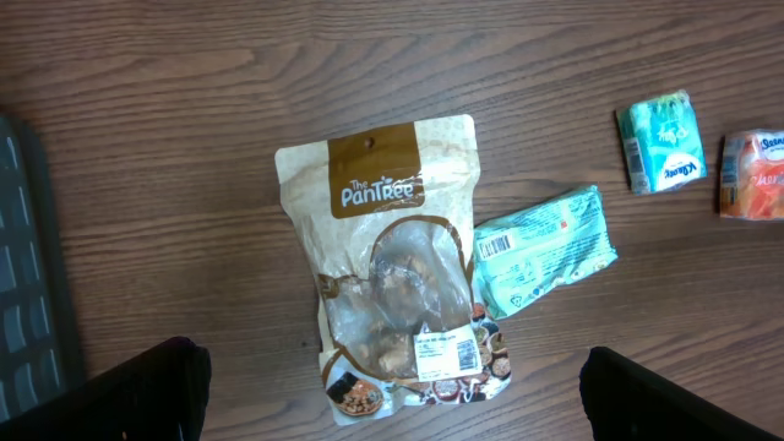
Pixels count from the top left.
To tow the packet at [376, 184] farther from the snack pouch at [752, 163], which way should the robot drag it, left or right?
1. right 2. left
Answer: 2. left
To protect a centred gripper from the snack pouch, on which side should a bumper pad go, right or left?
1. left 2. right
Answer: 2. right
